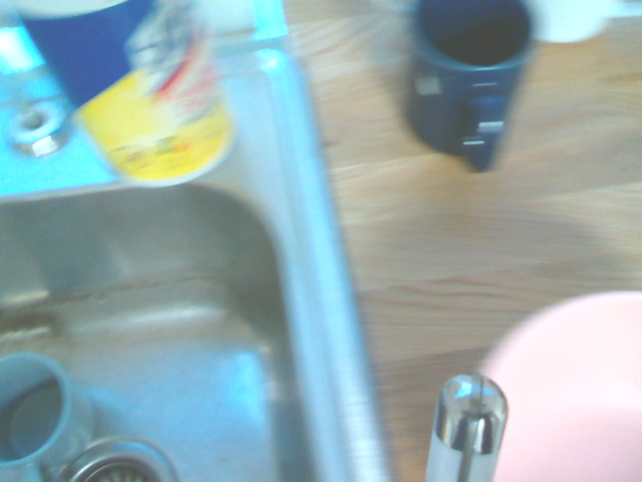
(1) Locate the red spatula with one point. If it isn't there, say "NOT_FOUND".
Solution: NOT_FOUND
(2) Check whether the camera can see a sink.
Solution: Yes
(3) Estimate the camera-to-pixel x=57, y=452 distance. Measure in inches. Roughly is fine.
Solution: 20 inches
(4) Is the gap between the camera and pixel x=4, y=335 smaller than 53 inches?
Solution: Yes
